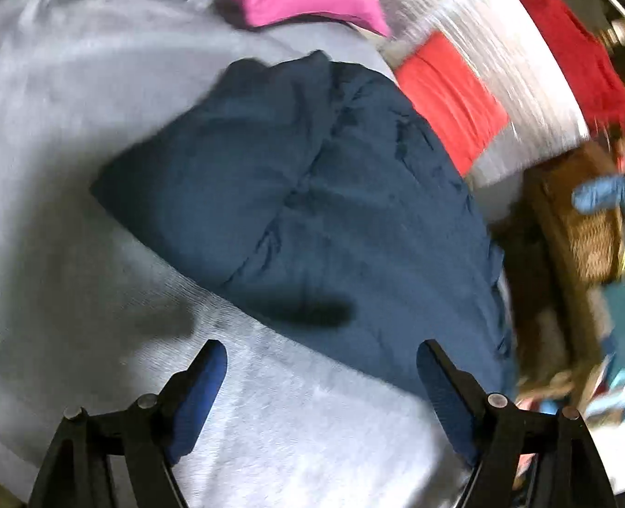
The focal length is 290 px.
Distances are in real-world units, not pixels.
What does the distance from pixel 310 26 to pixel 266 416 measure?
53.8 centimetres

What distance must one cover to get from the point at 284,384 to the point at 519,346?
932 mm

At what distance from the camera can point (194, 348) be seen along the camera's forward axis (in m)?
0.118

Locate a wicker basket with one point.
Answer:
(584, 232)

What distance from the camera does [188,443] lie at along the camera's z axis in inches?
2.44

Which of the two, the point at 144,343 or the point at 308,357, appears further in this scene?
the point at 308,357

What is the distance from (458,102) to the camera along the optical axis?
686 mm

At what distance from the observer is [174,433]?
57 millimetres

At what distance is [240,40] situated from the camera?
0.812 ft

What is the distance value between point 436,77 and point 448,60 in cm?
9.5

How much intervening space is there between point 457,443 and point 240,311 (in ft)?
0.381

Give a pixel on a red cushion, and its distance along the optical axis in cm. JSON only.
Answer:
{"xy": [453, 94], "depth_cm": 67.7}

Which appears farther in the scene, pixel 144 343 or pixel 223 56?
pixel 223 56

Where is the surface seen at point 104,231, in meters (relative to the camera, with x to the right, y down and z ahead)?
(-0.098, -0.012, 0.107)

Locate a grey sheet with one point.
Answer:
(65,145)

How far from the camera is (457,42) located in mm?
639

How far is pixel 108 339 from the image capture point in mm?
92

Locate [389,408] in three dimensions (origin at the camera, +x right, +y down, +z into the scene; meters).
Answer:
(0.058, 0.116, 0.185)

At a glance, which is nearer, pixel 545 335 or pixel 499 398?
pixel 499 398

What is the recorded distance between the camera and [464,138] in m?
0.721
